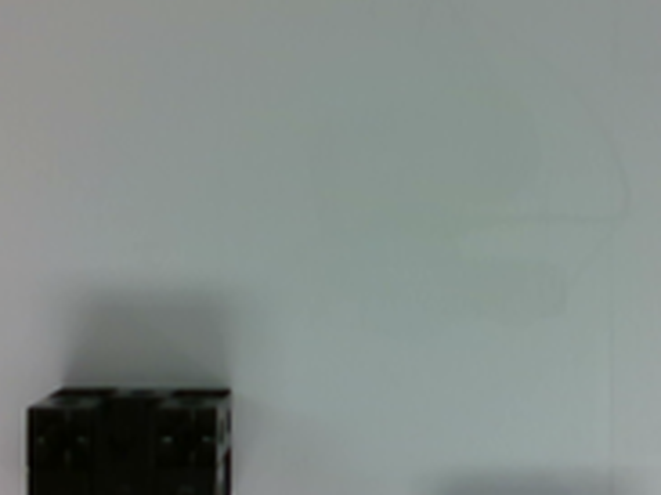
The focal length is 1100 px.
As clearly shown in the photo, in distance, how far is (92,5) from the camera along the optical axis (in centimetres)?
38.0

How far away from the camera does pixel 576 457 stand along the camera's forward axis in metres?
0.379

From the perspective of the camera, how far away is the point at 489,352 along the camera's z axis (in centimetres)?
37.9

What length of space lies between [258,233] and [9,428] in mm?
107

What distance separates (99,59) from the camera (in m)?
0.380

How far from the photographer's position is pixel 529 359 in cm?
37.8

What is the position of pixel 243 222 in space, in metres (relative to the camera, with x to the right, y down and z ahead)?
(-0.029, -0.009, 0.380)

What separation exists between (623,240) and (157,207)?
0.160 metres

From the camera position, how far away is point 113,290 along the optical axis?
38.2cm

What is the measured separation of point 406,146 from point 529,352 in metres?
0.083

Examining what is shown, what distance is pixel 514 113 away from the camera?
1.234 feet

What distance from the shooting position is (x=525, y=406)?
0.379 metres

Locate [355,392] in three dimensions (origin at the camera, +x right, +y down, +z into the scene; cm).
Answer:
(0.9, 5.0, 38.1)

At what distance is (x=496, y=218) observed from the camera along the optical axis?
14.86 inches

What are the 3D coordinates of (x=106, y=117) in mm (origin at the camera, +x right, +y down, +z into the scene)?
(-75, -44, 381)

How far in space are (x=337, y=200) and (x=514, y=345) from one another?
0.259 ft

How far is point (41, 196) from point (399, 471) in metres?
0.153

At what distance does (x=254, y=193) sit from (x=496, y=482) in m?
0.130
